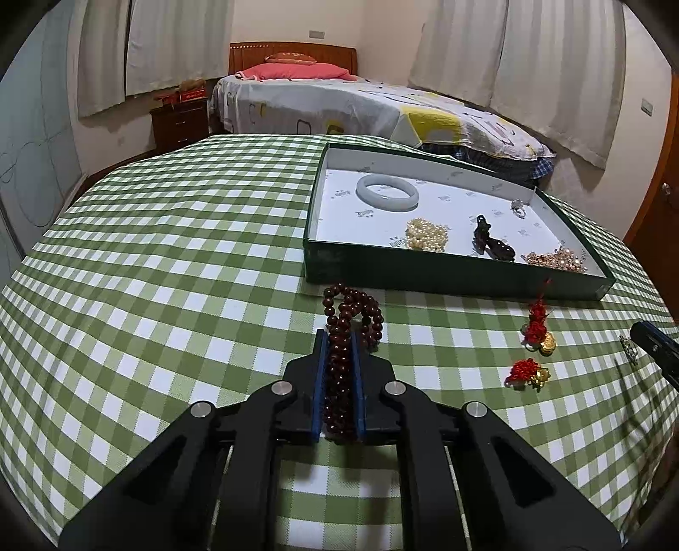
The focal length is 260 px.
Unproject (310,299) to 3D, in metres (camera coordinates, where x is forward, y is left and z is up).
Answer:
(0.164, 0.019, -0.017)

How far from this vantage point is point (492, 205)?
302mm

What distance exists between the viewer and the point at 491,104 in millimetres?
1330

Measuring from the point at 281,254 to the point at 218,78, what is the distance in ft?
7.752

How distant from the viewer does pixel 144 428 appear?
88mm

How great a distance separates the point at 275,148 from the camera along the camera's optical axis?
37.0 centimetres

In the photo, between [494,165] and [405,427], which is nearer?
[405,427]

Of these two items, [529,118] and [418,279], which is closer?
[418,279]

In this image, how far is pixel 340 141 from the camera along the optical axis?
416mm

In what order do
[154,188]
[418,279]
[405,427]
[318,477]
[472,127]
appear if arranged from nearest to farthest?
[405,427] → [318,477] → [418,279] → [154,188] → [472,127]

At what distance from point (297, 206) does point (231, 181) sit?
0.105m

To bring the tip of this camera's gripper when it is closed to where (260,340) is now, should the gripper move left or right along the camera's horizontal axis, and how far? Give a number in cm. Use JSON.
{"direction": "left", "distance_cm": 4.4}

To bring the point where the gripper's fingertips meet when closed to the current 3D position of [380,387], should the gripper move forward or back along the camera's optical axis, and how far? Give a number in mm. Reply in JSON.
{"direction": "back", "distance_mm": 54}

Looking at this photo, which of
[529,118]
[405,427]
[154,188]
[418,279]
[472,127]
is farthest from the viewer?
[529,118]

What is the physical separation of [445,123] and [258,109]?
3.014 ft

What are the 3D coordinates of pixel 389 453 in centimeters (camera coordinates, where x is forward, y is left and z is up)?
(10.0, -2.3, -8.4)

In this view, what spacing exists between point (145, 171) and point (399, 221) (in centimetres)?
39.8

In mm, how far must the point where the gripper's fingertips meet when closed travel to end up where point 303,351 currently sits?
22

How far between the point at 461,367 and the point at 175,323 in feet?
0.575

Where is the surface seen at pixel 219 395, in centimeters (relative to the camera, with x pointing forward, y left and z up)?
(11.2, 6.1, -6.1)

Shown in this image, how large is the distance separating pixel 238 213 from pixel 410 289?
167 millimetres

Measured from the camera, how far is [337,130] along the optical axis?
2.150ft

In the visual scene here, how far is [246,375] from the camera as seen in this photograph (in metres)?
0.122

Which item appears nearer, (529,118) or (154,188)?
(154,188)

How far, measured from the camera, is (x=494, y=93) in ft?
4.137

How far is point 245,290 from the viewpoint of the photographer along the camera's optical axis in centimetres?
16.4

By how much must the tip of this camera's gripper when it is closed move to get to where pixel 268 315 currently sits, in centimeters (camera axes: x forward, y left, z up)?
(2.1, 4.2, 0.9)
